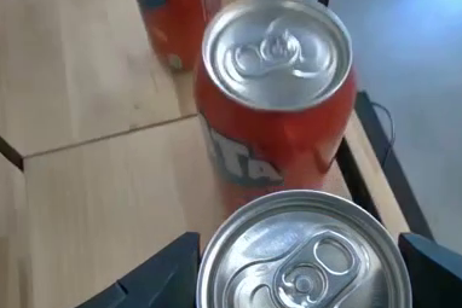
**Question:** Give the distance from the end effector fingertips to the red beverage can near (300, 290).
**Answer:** 1.7 cm

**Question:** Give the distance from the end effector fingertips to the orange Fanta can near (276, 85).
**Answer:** 6.0 cm

